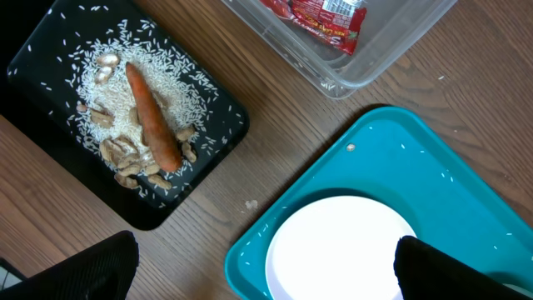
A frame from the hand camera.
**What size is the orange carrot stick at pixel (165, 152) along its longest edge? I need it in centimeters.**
13.0 centimeters.

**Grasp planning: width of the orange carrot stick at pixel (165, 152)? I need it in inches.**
0.9 inches.

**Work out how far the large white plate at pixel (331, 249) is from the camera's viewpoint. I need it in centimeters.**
33.3 centimeters.

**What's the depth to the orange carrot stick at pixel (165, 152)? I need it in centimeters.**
30.0 centimeters.

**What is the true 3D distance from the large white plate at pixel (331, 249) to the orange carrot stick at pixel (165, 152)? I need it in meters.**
0.229 meters.

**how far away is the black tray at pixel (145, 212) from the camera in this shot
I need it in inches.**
13.0 inches.

